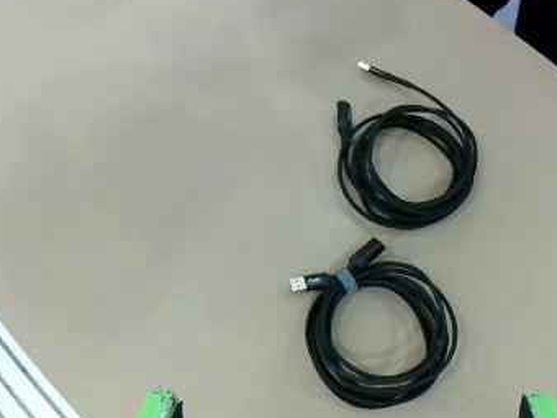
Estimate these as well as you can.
(1) 120cm: is the spot at pixel (x=225, y=399) farther than that from the camera?
Solution: no
(2) 130cm: is the spot at pixel (x=171, y=79) farther than that from the camera?
Solution: no
(3) 90cm: is the spot at pixel (x=521, y=327) farther than that from the camera?
Solution: no
(4) 140cm: is the spot at pixel (x=25, y=94) farther than that from the camera?
Solution: no
(5) 43cm: is the spot at pixel (x=330, y=23) farther than that from the camera?
Solution: yes
(6) 31cm: is the spot at pixel (x=177, y=358) farther than that from the camera?
Solution: yes
